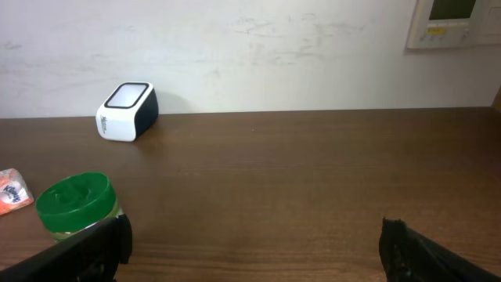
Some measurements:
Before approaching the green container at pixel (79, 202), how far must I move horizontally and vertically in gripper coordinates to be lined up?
Move the gripper 163 millimeters left and 84 millimeters down.

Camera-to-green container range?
It's about 242 millimeters away.

